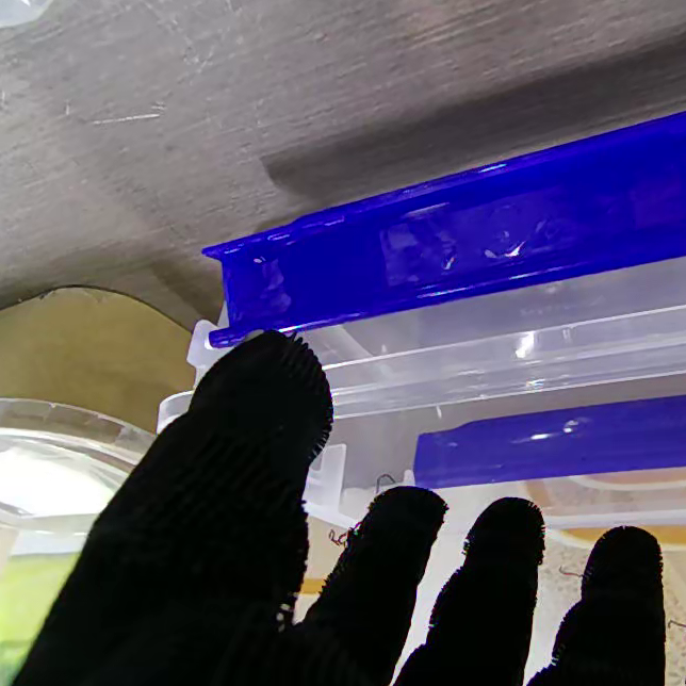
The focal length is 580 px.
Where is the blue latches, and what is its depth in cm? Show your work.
Location: (580, 206)
Edges: (554, 147), (582, 276)
Size in the image = √((582 − 554)² + (276 − 147)²) = 132 px
Real size ≈ 2.5 cm
Depth = focal length × real size / size in the image = 580 × 2.5 / 132 = 11.0 cm
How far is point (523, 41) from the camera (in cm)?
11.6
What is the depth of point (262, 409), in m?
0.079
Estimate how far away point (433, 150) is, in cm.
14.2
